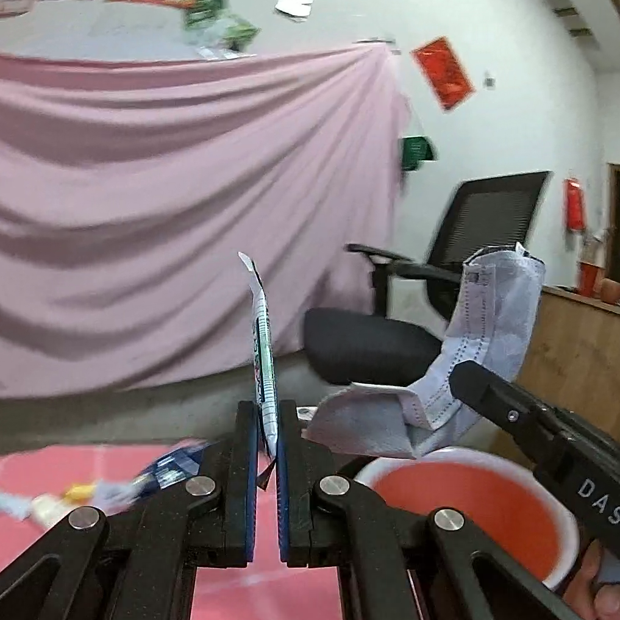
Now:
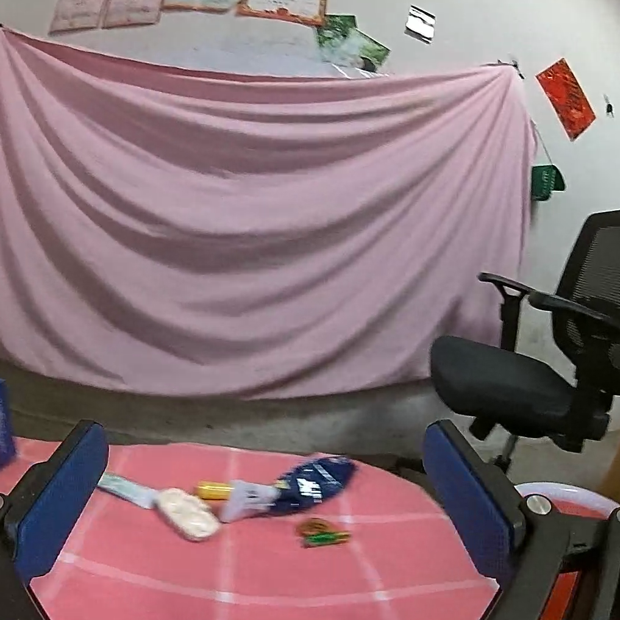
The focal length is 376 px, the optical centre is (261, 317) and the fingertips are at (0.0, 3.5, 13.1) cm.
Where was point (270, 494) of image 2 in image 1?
[134, 489]
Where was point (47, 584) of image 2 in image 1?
out of view
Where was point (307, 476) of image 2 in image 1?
[167, 467]
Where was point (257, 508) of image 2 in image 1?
[122, 505]
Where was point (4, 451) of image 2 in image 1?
out of view
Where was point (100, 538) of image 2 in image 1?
out of view
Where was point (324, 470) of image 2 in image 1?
[186, 458]
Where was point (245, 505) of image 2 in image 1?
[110, 504]
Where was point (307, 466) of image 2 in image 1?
[169, 456]
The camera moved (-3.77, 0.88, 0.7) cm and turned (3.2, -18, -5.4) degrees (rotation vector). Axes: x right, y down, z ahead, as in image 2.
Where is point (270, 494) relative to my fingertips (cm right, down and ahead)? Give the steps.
Match in image 1: (134, 489)
Lens distortion: too large to triangulate
Estimated depth ≈ 27.3 cm
Right of the camera ≈ 0.8 cm
Down from the camera ≈ 13.9 cm
Offset = (right, down, depth) − fingertips = (0.8, 13.9, 27.3) − (0.0, 3.5, 13.1) = (0.8, 10.4, 14.2) cm
If I closed now, would that point be between the fingertips? no
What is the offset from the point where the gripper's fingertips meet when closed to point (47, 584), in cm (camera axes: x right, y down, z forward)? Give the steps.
Match in image 1: out of view, so can't triangulate
Estimated depth ≈ 15.5 cm
Right of the camera ≈ -12.9 cm
Down from the camera ≈ 16.1 cm
Offset = (right, down, depth) − fingertips = (-12.9, 16.1, 15.5) − (0.0, 3.5, 13.1) = (-12.9, 12.6, 2.4) cm
If I closed now, would that point be between the fingertips? no
